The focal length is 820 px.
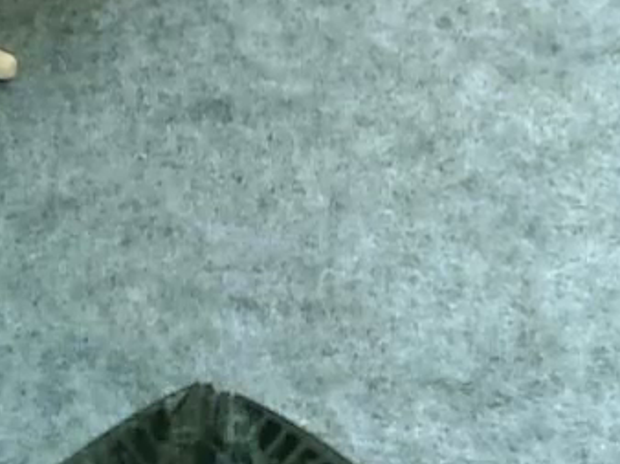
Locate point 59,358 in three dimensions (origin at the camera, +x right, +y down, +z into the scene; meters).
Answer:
(-0.046, 0.024, 0.151)

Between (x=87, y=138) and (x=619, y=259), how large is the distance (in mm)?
109

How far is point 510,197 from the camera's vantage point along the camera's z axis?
169 mm

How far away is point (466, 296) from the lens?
0.530ft

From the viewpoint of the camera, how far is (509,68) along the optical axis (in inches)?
7.07

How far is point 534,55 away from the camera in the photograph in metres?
0.181

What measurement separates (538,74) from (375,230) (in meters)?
0.051

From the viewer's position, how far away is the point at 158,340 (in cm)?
15.4

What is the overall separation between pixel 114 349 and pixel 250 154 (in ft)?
0.155

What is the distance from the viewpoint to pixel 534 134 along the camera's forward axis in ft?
0.573

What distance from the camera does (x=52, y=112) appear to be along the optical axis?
167 millimetres

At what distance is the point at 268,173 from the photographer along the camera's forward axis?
0.167m

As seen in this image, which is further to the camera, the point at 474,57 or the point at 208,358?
the point at 474,57

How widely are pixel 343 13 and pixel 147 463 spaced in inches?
4.32

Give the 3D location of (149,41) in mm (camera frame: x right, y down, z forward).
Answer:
(-34, -40, 175)

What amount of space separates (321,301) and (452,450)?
36mm

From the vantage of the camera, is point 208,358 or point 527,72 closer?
point 208,358

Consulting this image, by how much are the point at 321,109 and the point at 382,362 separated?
0.177 feet

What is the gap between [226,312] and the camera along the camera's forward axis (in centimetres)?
15.7

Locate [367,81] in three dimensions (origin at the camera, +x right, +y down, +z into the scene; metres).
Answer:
(0.012, -0.032, 0.176)
